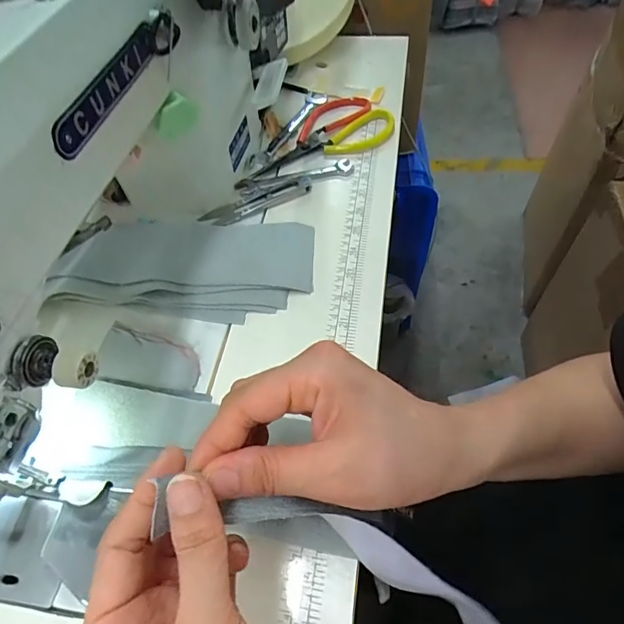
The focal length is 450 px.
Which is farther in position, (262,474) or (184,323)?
(184,323)

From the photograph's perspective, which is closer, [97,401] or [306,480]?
[306,480]

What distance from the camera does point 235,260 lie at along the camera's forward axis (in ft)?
1.272

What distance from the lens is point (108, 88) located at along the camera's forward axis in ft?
0.828

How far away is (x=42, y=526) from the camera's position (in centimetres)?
28.4

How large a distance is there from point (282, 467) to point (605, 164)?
2.749 feet

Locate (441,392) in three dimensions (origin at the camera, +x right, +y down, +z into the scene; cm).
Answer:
(30.8, 19.2, 106.8)

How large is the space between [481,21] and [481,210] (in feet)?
2.216

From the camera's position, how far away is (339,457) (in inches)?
7.65

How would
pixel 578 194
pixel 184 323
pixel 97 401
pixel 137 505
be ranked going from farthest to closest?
pixel 578 194 → pixel 184 323 → pixel 97 401 → pixel 137 505

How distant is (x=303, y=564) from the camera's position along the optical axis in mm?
267

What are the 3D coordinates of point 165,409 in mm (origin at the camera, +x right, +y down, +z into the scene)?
(-104, 70, 321)

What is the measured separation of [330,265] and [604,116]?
27.25 inches

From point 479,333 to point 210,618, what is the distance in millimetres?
1087

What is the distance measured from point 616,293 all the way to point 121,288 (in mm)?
690

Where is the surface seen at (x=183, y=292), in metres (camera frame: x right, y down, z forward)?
(-0.107, -0.016, 0.375)

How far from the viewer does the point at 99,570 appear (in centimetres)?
18.3

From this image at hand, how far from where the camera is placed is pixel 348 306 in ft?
1.215

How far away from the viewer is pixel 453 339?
1175mm

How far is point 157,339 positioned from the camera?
358mm

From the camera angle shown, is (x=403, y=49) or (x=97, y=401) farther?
(x=403, y=49)

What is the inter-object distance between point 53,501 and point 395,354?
870 mm

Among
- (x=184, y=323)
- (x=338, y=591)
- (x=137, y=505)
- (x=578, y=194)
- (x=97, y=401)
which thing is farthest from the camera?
(x=578, y=194)
